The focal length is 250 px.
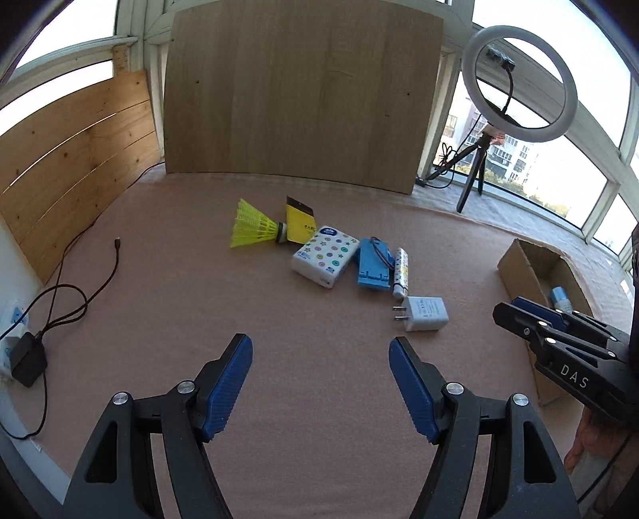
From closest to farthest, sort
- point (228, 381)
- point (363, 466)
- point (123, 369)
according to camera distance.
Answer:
point (228, 381)
point (363, 466)
point (123, 369)

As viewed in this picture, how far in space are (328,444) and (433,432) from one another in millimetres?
148

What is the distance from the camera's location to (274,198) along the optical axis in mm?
400

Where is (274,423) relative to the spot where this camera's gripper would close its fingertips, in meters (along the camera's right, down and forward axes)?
(-0.039, 0.094, 0.046)

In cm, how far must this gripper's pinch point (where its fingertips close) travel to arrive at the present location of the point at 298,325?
11.8

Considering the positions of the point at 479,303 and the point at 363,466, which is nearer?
the point at 363,466

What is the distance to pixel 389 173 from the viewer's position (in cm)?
44.3

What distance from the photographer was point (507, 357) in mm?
232

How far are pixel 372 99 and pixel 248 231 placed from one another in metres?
0.33

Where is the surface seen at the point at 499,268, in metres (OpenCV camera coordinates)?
(0.302, -0.005, 0.335)

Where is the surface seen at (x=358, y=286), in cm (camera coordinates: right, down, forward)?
(4.4, 1.7, 28.7)

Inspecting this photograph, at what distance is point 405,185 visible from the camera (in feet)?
1.49

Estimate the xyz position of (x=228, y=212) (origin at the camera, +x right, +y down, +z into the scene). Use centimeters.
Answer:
(-14.6, -9.3, 36.1)

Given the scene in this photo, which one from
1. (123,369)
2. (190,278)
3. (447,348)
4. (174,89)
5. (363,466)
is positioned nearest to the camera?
(363,466)

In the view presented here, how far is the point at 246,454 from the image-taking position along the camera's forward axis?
0.505 ft

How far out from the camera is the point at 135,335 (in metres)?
0.21

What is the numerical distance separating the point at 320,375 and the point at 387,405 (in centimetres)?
6.9

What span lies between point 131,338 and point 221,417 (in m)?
0.22

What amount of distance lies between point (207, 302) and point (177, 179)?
347 mm

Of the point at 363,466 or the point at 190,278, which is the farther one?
the point at 190,278

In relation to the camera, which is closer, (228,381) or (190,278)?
(228,381)

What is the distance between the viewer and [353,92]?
0.35m

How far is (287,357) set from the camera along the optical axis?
22.1 cm

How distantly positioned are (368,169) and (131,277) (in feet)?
1.46

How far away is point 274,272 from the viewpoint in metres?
0.29

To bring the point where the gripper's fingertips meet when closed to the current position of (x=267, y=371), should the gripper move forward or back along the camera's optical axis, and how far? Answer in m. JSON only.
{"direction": "forward", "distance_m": 0.078}

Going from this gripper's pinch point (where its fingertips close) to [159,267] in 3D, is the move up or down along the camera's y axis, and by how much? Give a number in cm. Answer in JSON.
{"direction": "up", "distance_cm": 4.1}
